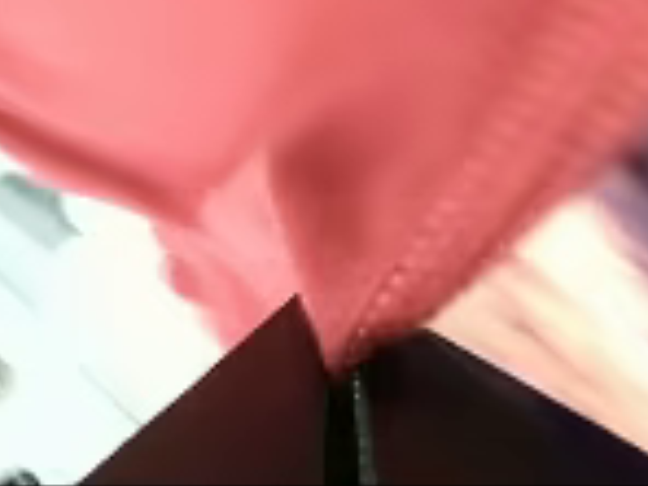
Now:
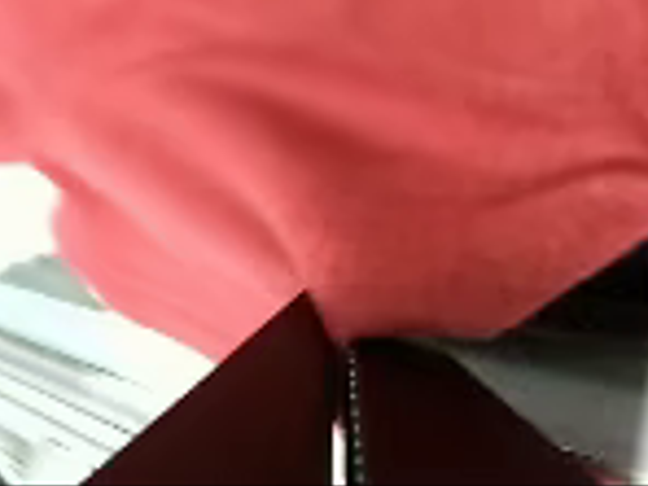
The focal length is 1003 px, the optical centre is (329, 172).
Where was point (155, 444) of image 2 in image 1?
on the gripper
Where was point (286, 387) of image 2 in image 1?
on the gripper
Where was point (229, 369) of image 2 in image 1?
on the gripper
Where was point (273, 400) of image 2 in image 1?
on the gripper
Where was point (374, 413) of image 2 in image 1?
on the gripper
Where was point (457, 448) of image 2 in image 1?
on the gripper
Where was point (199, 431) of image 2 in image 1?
on the gripper
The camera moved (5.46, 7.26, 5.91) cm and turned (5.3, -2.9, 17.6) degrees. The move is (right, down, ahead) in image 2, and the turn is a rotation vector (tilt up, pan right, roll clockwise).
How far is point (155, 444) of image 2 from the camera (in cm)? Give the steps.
In image 1: it moves with the camera, so can't triangulate
Depth by eye ≈ 10.2 cm
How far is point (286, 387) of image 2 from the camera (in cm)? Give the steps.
In image 1: it moves with the camera, so can't triangulate
Depth by eye ≈ 11.9 cm
